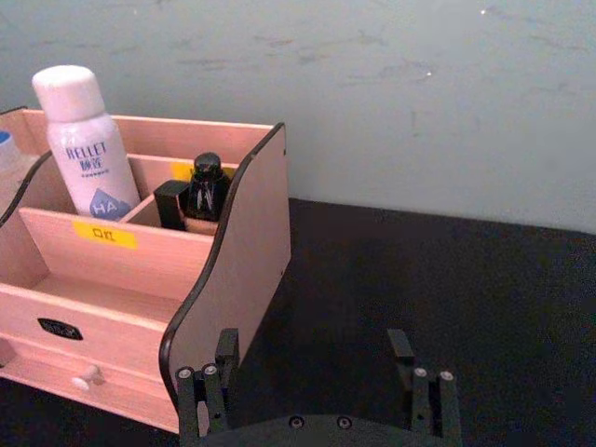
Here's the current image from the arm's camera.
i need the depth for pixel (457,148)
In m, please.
0.382

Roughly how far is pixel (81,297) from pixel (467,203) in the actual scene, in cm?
38.9

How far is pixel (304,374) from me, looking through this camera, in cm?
25.9

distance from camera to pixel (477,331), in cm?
28.6

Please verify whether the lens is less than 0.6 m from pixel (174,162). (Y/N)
Y

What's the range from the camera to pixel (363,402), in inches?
9.5

